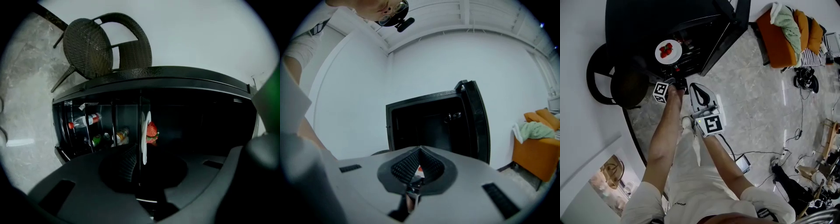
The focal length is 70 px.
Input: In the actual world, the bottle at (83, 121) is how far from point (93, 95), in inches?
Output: roughly 14 inches
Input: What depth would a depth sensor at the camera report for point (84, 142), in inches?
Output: 15 inches.
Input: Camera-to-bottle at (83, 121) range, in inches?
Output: I'd estimate 13 inches.
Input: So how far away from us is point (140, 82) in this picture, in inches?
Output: Point (140, 82) sits about 4 inches away.
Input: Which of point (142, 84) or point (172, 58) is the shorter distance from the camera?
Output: I'd say point (142, 84).
